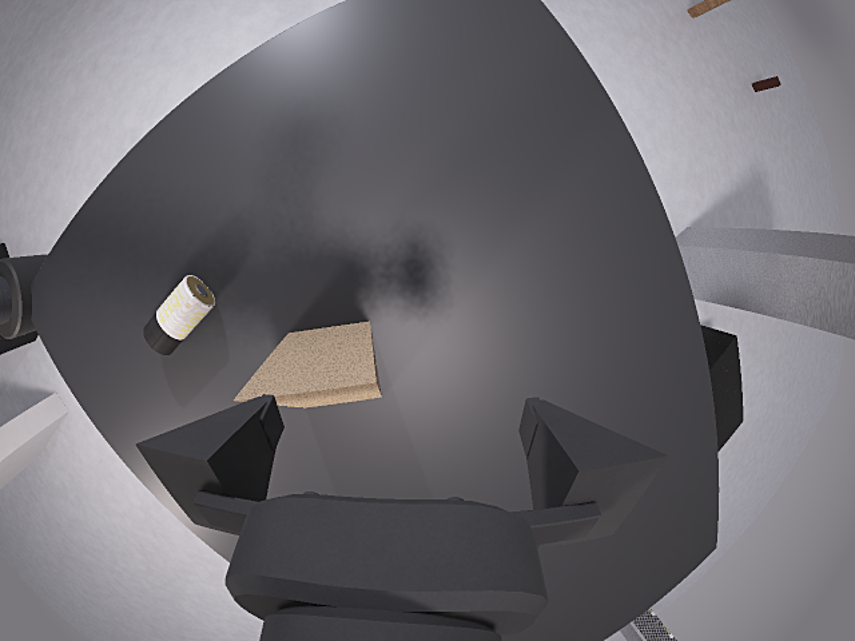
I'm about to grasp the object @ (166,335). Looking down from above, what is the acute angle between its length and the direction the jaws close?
39°
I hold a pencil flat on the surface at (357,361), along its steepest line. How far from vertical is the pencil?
0°
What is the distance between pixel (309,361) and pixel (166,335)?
14 cm
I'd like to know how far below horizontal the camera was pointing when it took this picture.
75°
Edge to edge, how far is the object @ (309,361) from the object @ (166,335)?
6 cm
